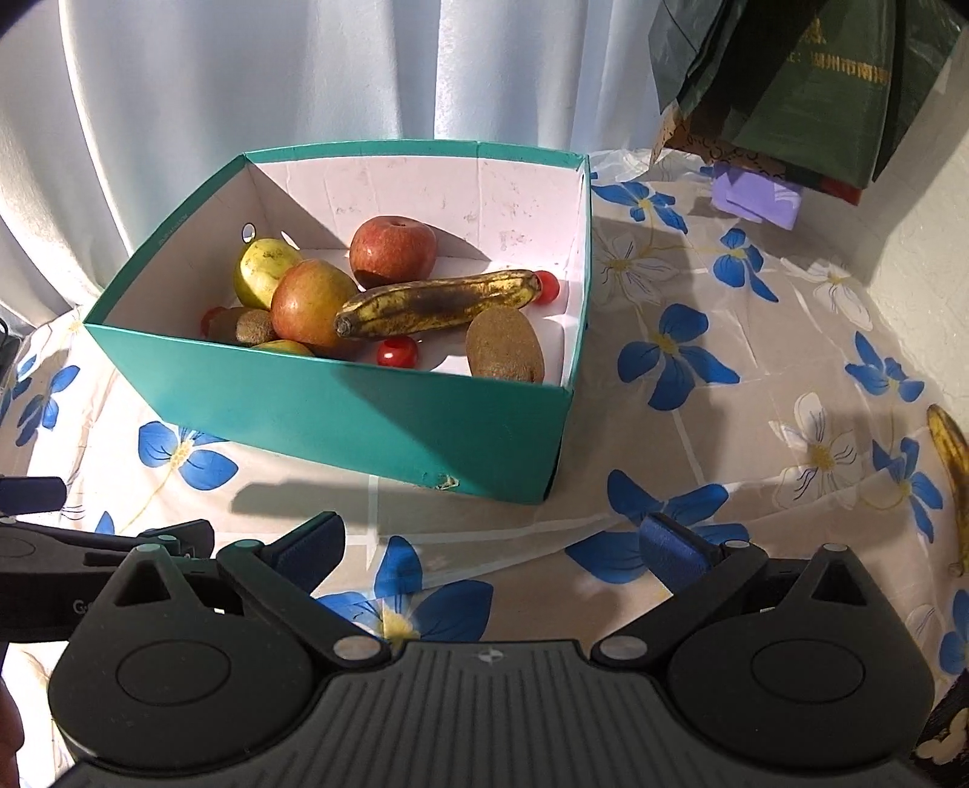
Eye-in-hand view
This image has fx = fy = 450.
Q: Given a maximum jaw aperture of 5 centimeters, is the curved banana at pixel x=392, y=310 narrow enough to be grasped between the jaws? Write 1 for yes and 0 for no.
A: 1
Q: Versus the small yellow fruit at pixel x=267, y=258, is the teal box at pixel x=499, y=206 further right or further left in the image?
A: right
